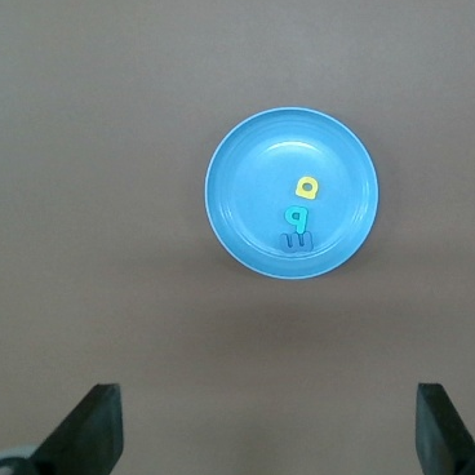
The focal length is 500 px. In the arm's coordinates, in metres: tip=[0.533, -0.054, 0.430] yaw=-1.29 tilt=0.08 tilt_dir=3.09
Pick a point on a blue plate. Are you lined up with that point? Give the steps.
Blue plate: at (291, 174)
Going straight down, the gripper lands at: (303, 197)
Offset right in the picture: about -0.014 m
Offset up in the picture: about 0.027 m
Picture right, in the arm's axes = (cos(yaw), sin(yaw)) = (cos(-1.29), sin(-1.29)) = (0.277, -0.961)
Picture up, in the arm's axes = (-sin(yaw), cos(yaw)) = (0.961, 0.277)
Move = offset right * picture right + offset up * picture up = -0.014 * (0.277, -0.961) + 0.027 * (0.961, 0.277) = (0.022, 0.021) m
Target = tip + move = (0.533, -0.054) + (0.022, 0.021) = (0.555, -0.033) m
Distance to move = sqrt(0.022^2 + 0.021^2) = 0.030 m
Lined up (within 0.02 m)? 0.030 >= 0.02, so no
